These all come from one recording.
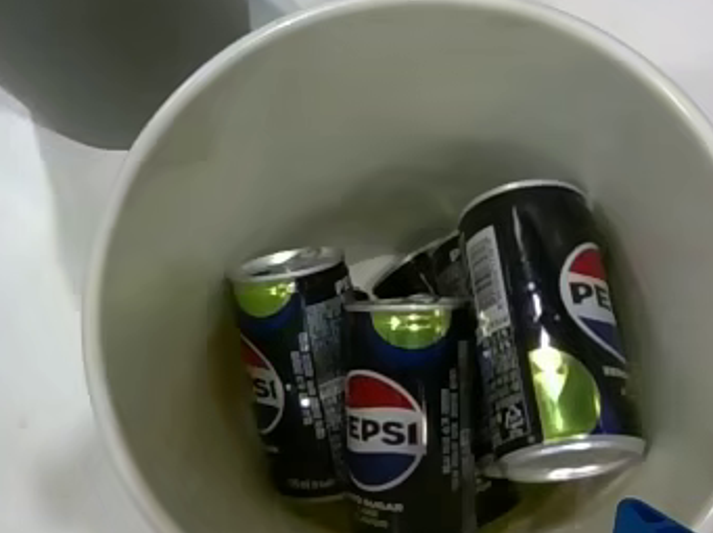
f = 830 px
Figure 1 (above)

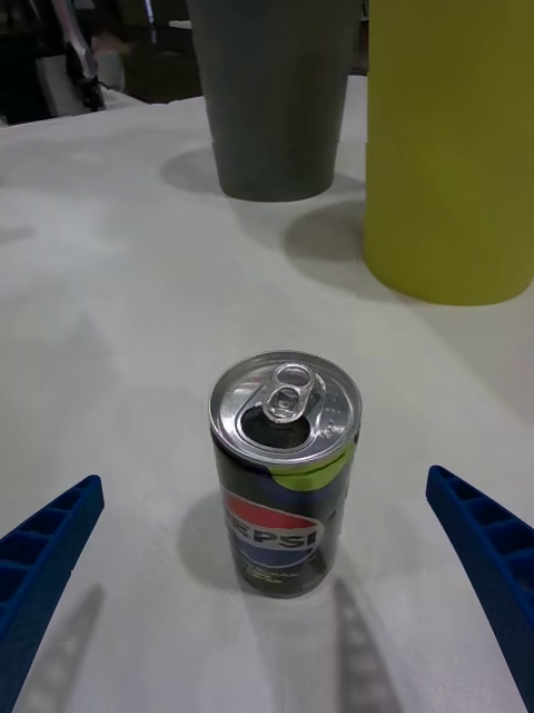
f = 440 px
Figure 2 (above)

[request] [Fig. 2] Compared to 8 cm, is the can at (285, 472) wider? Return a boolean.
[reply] False
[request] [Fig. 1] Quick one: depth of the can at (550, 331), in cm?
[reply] About 28.9 cm
